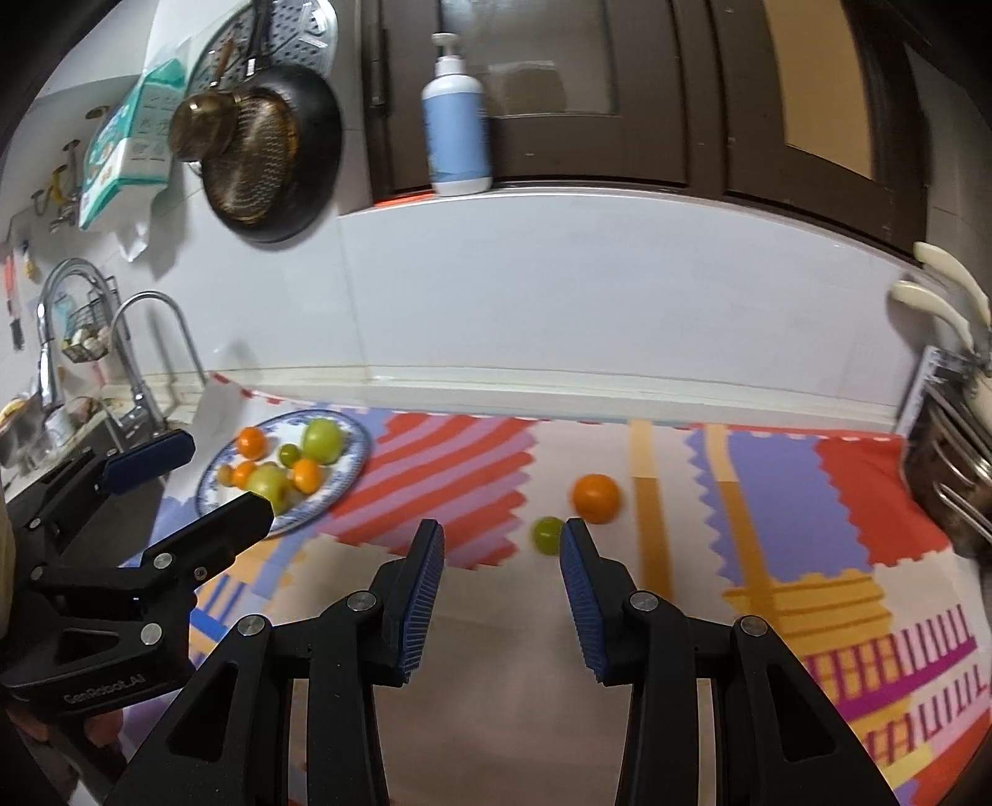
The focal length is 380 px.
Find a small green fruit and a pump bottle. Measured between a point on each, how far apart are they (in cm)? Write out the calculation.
Small green fruit: at (547, 535), depth ≈ 27.3 cm
Pump bottle: at (455, 132), depth ≈ 28.2 cm
Offset across the image ≈ 36.6 cm
Depth offset = 28.2 − 27.3 = 0.9 cm
Distance = √(offset across the image² + depth offset²) = √(36.6² + 0.9²) = 36.6 cm
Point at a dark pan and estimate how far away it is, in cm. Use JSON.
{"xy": [272, 162], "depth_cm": 26.8}
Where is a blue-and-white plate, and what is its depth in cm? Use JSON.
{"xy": [357, 462], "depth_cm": 37.0}
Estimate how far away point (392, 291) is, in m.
0.384
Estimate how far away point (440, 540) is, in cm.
11.5
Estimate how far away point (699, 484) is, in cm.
32.8
